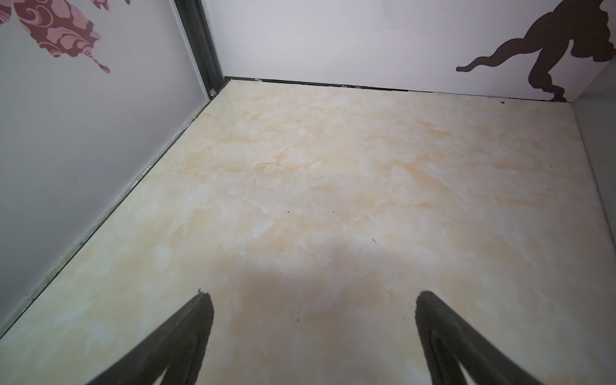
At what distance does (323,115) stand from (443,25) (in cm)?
23.5

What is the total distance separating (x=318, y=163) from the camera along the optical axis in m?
0.26

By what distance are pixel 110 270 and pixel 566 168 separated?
0.49 m

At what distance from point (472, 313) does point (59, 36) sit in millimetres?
442

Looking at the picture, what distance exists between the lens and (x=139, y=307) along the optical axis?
0.16 meters

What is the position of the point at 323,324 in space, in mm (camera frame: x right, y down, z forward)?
(9, 96, 155)

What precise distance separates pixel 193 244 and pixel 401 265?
184 millimetres

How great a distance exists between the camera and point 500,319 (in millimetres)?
158

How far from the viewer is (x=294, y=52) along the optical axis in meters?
0.40

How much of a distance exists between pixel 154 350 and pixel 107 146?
31.1 centimetres

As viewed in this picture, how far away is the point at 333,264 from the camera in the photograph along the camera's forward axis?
184mm

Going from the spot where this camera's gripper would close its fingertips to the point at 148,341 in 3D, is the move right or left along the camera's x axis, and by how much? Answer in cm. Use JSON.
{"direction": "left", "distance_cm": 4.9}

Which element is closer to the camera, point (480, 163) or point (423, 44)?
point (480, 163)

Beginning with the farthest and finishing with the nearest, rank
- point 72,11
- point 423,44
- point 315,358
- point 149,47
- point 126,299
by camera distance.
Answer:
point 423,44 → point 149,47 → point 72,11 → point 126,299 → point 315,358

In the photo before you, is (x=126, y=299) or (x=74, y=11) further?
(x=74, y=11)

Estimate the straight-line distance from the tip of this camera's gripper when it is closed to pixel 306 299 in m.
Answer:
0.08

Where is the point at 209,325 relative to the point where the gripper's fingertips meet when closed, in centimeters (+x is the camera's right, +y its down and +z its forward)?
(-4.5, 0.8, 0.1)

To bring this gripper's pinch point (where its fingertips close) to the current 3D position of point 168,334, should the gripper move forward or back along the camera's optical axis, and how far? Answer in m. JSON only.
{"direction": "back", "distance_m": 0.025}

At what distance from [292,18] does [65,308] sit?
43.1 cm

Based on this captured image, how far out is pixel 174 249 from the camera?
19.2cm

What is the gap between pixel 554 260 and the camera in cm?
18.6

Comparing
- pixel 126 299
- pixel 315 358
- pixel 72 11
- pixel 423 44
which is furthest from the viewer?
pixel 423 44

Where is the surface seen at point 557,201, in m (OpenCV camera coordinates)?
(0.260, 0.019, 0.227)

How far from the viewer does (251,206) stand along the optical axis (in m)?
0.22

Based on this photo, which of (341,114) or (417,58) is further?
(417,58)

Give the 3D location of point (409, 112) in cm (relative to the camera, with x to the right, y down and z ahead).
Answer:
(15.2, -10.3, 33.7)

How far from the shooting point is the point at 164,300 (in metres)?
0.17
